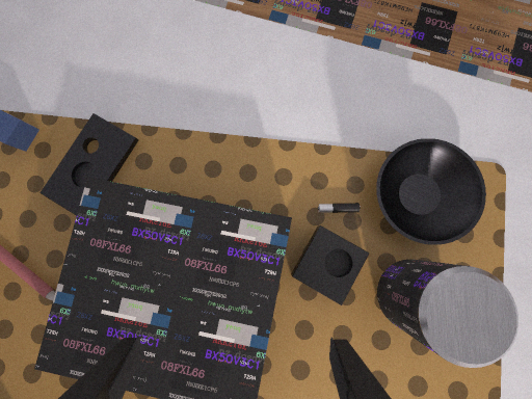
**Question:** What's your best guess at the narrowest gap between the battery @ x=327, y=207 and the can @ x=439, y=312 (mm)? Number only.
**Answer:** 66

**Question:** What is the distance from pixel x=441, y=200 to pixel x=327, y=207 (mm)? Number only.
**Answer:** 126

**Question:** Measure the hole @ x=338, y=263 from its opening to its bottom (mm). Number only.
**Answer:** 13

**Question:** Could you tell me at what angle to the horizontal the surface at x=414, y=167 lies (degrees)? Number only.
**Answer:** 35

